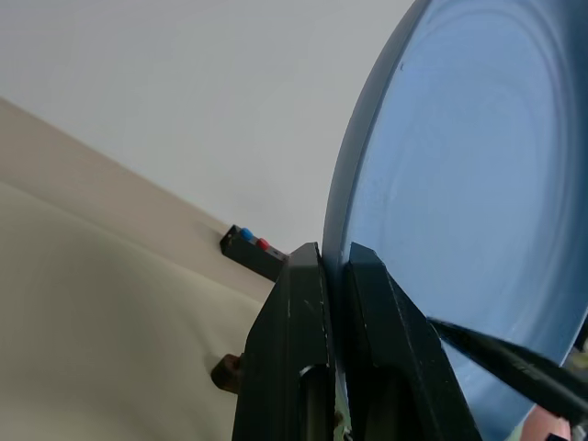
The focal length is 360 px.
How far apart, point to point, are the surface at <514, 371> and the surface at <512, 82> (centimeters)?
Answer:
approx. 11.3 centimeters
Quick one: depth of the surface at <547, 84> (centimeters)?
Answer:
approx. 16.0 centimeters
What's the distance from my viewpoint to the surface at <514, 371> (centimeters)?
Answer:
approx. 13.4 centimeters
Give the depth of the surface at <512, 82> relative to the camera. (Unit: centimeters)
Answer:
approx. 14.5 centimeters
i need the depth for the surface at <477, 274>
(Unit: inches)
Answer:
approx. 6.6 inches
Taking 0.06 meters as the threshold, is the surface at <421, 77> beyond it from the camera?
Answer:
yes
